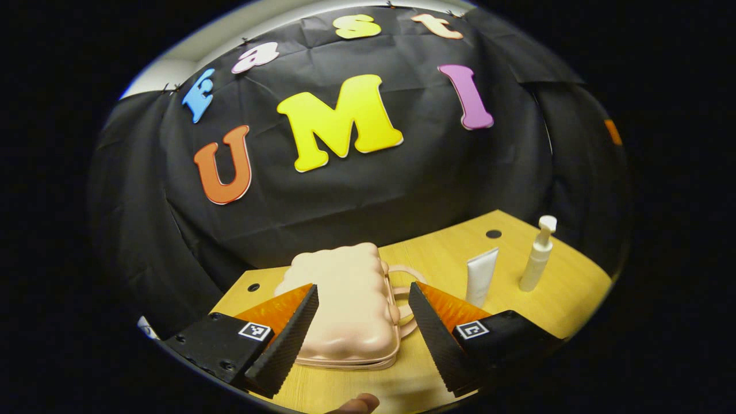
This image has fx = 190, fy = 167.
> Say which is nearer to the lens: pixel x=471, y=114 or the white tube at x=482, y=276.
the white tube at x=482, y=276
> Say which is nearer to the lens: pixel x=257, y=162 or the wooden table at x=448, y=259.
the wooden table at x=448, y=259
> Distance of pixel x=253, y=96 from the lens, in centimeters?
45.3cm
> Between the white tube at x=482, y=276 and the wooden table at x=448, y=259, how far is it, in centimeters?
24.3cm
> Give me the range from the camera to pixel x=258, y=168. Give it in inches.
20.9in
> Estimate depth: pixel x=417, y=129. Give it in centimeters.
49.3cm
